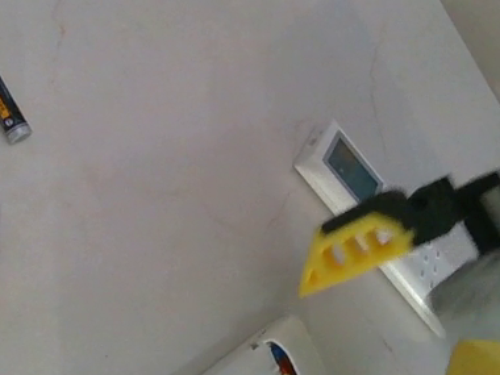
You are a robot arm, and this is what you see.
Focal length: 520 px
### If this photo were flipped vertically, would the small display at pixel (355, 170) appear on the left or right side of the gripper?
Right.

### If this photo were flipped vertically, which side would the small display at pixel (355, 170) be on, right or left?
Right.

